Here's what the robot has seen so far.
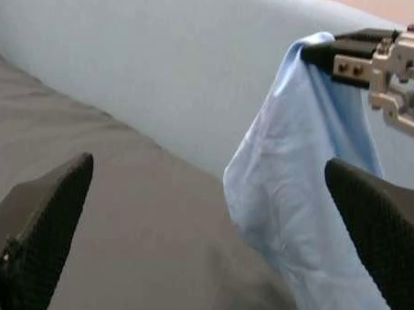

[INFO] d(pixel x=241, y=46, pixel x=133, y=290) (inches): 19
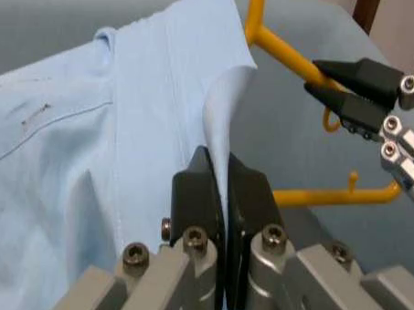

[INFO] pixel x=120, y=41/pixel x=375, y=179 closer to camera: pixel x=120, y=41
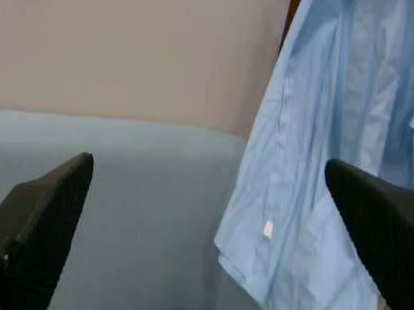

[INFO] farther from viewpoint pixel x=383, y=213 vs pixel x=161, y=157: pixel x=161, y=157
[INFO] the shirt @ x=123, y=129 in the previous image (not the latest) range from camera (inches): 6
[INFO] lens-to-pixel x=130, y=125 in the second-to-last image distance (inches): 6
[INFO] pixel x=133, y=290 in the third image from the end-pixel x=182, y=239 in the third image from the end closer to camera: pixel x=133, y=290 in the third image from the end
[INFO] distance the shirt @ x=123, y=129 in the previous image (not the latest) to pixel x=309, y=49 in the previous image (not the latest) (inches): 24
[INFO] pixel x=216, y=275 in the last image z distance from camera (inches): 33
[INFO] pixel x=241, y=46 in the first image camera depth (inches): 27
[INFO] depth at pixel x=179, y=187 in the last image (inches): 28
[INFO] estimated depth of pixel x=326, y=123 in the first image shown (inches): 11
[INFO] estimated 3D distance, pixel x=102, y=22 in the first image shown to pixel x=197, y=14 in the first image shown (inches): 10
